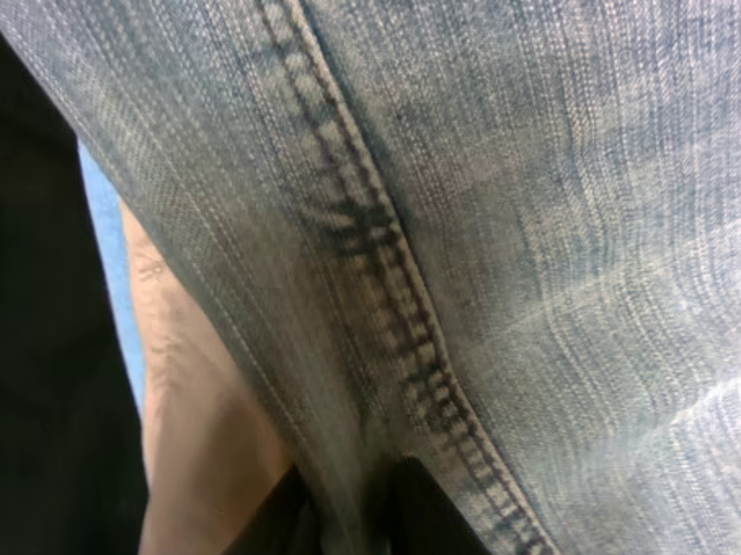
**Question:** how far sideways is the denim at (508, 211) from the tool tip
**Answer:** right by 2.7 centimetres

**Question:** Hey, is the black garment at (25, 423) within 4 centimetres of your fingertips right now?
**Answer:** no

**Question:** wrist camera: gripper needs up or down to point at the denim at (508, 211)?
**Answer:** up

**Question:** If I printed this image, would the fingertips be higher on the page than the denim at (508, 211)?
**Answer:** no

